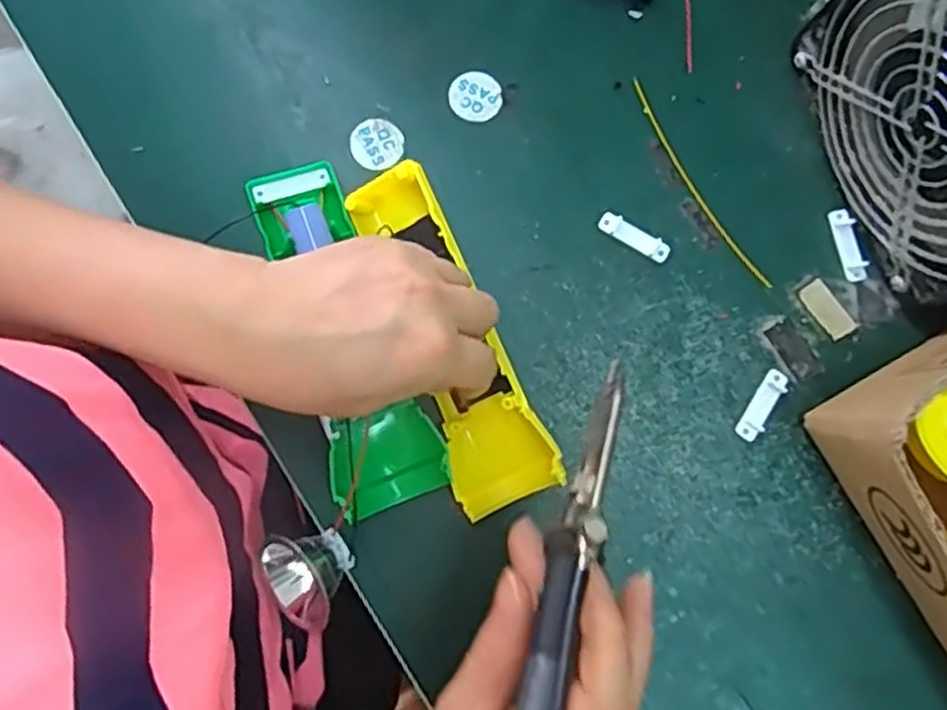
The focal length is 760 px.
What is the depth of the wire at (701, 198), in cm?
39.0
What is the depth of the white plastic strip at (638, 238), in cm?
38.3
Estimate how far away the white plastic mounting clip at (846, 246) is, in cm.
38.4
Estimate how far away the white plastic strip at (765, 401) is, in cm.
36.4
